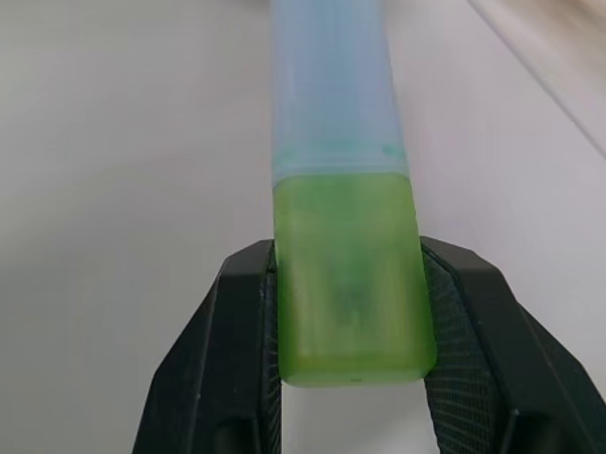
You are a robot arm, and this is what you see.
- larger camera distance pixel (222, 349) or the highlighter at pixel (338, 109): the highlighter at pixel (338, 109)
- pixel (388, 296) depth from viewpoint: 8cm
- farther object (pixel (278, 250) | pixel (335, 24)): pixel (335, 24)
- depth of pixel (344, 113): 10cm
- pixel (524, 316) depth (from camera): 7cm
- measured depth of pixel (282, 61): 11cm
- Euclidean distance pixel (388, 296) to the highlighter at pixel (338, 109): 4cm
